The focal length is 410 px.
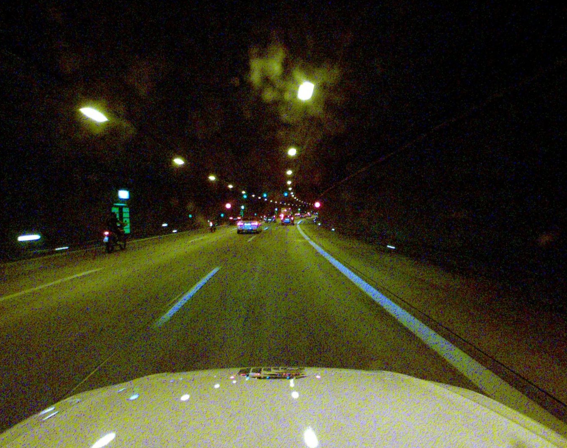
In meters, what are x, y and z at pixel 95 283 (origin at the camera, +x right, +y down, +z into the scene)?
(-4.40, 1.35, 9.43)

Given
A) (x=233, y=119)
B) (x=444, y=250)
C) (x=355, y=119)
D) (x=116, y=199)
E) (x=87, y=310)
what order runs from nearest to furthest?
(x=87, y=310) → (x=444, y=250) → (x=233, y=119) → (x=355, y=119) → (x=116, y=199)

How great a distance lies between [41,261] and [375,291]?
1192cm

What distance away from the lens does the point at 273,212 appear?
233ft

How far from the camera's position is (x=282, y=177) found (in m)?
39.7

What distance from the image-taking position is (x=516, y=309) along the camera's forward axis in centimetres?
658

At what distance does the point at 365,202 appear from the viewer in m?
25.8

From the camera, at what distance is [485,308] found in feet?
21.8

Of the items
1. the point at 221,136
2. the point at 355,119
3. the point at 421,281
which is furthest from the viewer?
the point at 221,136

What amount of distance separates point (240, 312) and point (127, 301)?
2198 mm

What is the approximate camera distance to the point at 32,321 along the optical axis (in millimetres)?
6012

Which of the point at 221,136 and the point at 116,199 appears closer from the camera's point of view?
the point at 221,136

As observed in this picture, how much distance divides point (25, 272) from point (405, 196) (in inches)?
567

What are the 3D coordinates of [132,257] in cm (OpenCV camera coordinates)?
(-570, 122, 1513)

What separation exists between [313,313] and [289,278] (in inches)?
131

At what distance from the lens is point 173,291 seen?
819cm

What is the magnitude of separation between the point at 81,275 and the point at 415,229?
40.3ft

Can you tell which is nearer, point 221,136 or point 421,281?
point 421,281

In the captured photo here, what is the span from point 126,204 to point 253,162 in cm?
930

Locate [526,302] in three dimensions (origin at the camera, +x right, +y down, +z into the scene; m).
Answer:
(4.05, 1.29, 7.07)

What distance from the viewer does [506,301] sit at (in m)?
7.17

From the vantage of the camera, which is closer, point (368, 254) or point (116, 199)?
point (368, 254)

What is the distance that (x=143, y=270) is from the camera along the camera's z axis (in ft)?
37.5
